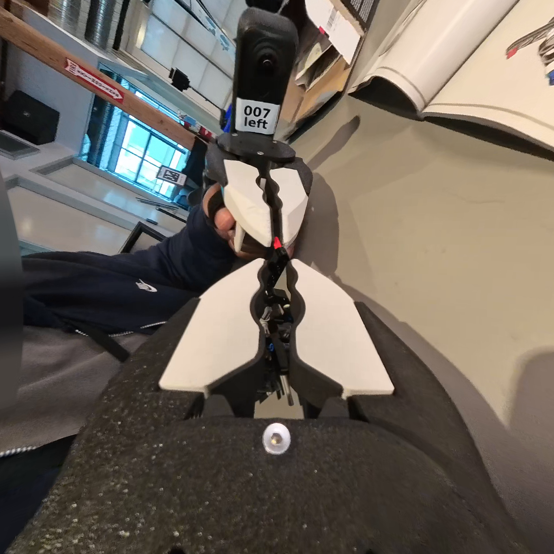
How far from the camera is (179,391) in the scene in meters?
0.062

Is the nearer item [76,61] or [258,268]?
[258,268]

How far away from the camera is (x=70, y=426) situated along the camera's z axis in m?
0.218

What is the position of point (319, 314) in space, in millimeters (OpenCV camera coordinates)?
(16, 14, 89)

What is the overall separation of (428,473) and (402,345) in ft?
0.123

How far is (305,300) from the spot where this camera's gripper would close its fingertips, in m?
0.053

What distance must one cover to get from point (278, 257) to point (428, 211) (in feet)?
0.307

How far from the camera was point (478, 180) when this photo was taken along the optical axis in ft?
0.398

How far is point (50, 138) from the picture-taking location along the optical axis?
3359 mm

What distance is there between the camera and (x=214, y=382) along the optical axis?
0.064 m

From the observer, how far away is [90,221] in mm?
2714

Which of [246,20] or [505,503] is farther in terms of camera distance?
[246,20]

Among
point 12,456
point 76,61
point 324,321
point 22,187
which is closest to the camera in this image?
point 324,321

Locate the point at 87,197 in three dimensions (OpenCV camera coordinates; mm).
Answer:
(-2315, -976, 2845)

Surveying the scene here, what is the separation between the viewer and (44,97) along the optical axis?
3.172m

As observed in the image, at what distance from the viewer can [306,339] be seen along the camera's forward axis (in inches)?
3.08

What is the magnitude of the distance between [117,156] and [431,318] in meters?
5.930

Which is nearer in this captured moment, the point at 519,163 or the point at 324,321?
the point at 324,321

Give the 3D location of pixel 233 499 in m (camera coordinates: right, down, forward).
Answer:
(-0.008, 0.040, 0.042)

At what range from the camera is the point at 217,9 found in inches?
169.22

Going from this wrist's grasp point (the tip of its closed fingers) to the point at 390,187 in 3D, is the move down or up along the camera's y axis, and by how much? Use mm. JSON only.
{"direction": "up", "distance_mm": 57}

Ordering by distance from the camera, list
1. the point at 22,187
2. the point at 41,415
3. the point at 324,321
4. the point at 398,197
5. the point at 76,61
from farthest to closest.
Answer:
1. the point at 22,187
2. the point at 76,61
3. the point at 41,415
4. the point at 398,197
5. the point at 324,321

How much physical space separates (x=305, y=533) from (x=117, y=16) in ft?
19.989

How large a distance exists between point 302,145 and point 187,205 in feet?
15.494

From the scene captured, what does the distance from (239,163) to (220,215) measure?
1.76 inches

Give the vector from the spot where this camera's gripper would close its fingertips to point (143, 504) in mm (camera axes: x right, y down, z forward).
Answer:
(-23, 49, -104)

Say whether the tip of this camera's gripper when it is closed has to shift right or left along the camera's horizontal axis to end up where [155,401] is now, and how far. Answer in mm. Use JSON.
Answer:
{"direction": "left", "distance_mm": 31}
